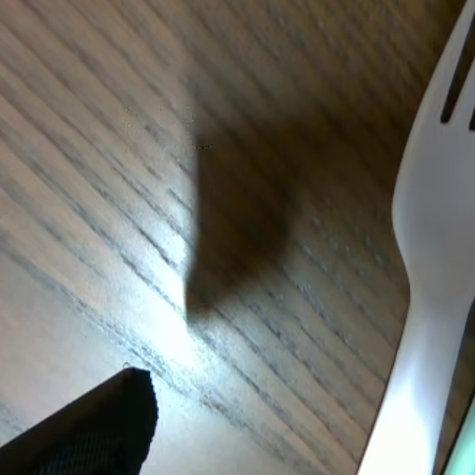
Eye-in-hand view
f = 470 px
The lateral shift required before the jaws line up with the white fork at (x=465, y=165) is 3 cm right.
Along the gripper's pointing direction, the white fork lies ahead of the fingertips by 2 cm.
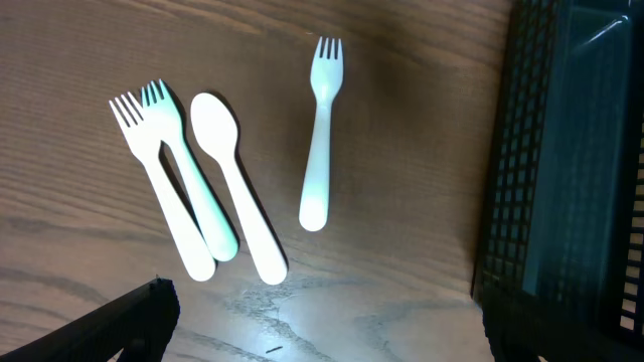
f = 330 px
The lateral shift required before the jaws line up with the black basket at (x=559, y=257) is 19 cm right.
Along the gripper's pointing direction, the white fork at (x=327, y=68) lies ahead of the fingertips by 20 cm.
